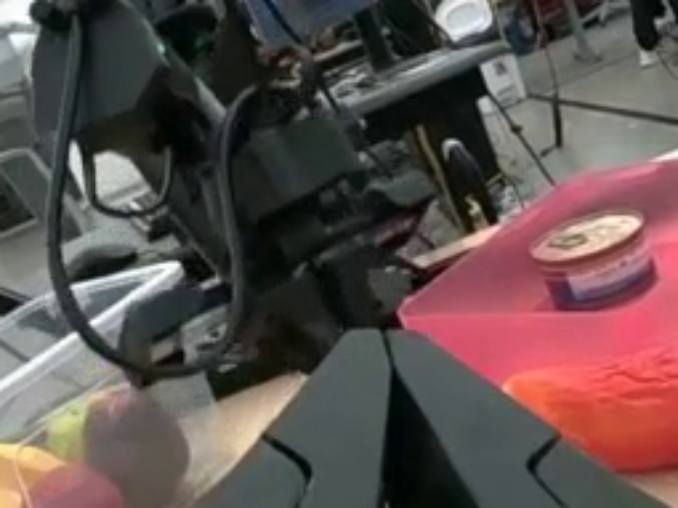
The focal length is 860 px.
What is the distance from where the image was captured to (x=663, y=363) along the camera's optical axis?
17.31 inches

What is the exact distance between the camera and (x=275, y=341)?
435 mm

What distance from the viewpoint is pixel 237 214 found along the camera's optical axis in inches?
15.83

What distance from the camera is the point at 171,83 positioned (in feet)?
1.254

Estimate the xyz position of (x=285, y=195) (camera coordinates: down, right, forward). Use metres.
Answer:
(-0.027, -0.025, 0.391)

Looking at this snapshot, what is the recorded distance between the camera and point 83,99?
36.8cm

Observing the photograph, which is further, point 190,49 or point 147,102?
point 190,49

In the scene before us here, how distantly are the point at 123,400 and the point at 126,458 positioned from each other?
0.038m

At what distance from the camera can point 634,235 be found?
63.8 cm

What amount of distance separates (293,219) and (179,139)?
68 millimetres

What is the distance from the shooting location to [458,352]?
0.541 m

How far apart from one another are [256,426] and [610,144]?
11.989 feet

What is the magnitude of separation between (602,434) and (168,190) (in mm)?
246

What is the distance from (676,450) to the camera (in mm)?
429

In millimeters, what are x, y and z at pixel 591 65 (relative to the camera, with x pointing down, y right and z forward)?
(-1171, 1556, 5382)

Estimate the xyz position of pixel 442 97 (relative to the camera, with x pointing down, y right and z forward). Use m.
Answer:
(-0.228, 0.149, 1.256)

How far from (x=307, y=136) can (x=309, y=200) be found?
0.111ft

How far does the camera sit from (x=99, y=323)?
0.559 meters

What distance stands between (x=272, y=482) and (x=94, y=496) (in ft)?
1.692
